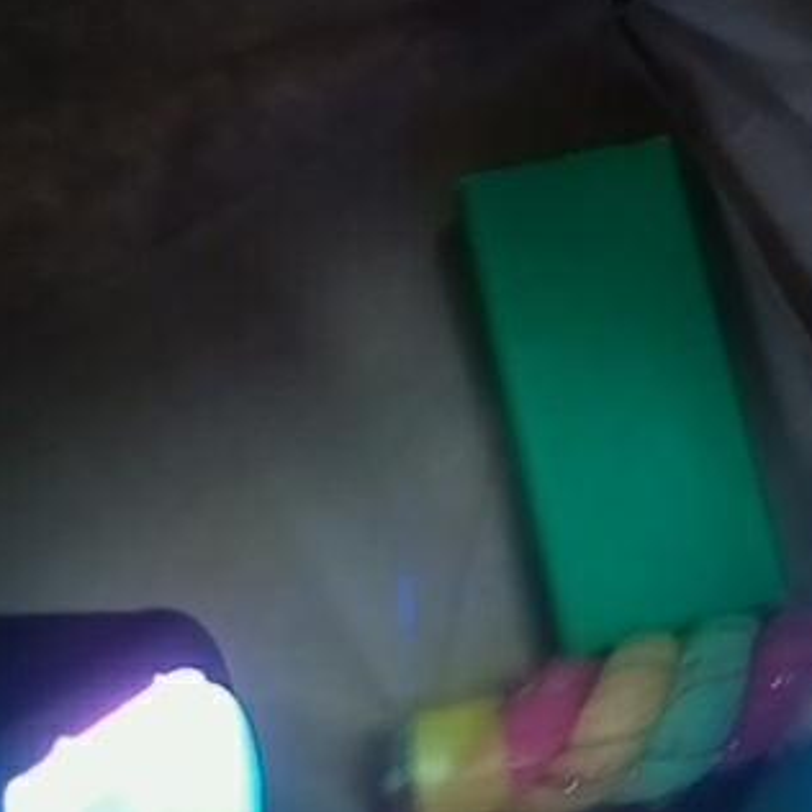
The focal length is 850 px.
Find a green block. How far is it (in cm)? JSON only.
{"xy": [620, 394], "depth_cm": 11.0}
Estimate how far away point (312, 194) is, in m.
0.125
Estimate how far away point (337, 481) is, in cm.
11.6
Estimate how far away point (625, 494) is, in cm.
10.7
